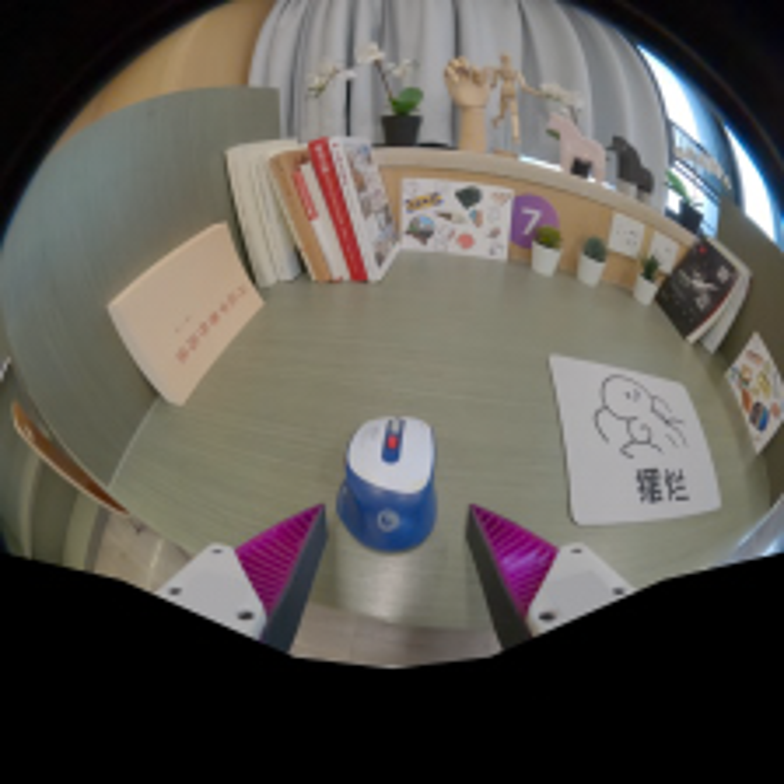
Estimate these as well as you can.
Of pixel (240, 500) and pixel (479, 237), pixel (240, 500) is lower.
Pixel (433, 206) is 91 mm above the table.
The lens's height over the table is 223 mm.
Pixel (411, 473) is 39 mm above the table.
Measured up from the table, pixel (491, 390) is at 0 mm.
